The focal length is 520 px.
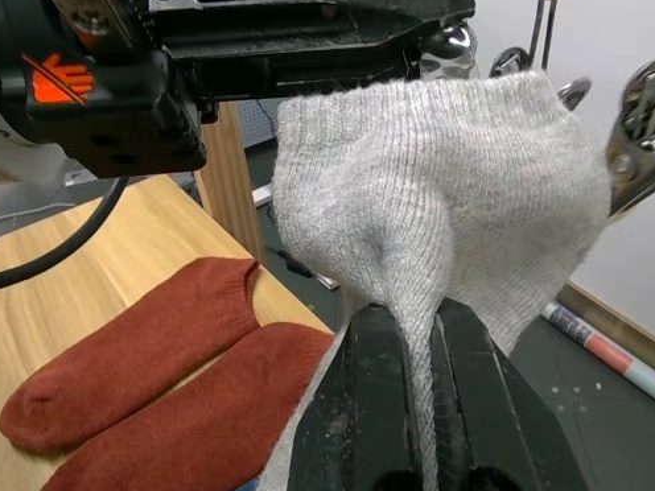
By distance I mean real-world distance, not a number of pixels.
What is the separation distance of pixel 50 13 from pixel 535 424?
0.397 feet

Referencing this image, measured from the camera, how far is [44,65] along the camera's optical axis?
0.379 ft

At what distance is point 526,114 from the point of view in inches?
4.24

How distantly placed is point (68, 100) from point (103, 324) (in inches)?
12.04

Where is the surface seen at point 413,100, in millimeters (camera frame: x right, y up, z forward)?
(17, 29, 102)

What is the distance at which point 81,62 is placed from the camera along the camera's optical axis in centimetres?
11.5

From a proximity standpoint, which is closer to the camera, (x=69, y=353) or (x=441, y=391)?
(x=441, y=391)

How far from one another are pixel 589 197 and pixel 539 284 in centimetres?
2.2

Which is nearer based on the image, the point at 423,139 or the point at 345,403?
the point at 345,403

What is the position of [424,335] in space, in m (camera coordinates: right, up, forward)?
(0.015, -0.014, 0.081)

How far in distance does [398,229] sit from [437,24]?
0.201 feet

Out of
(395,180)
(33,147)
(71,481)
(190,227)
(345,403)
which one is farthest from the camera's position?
(190,227)

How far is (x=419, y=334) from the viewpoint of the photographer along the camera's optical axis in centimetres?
8.1

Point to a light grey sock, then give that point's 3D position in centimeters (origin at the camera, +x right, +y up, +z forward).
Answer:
(448, 199), at (2.3, 0.9, 9.7)

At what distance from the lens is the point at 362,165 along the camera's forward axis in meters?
0.099

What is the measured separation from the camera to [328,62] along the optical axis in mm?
123

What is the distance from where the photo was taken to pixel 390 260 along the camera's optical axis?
91mm

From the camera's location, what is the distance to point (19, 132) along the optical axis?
0.441ft
